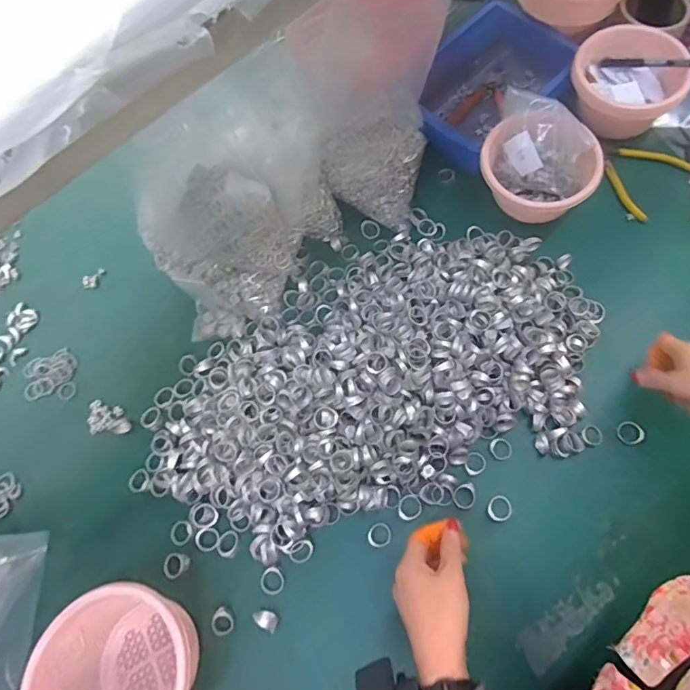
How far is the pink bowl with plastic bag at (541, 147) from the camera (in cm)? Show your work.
Edge pixels: (527, 92), (527, 223)
Real span ≈ 17.6 cm
Span in the image = 223 - 92 = 131 px
Focal length ≈ 500 px
Depth = focal length × real span / span in the image = 500 × 17.6 / 131 = 67.2 cm
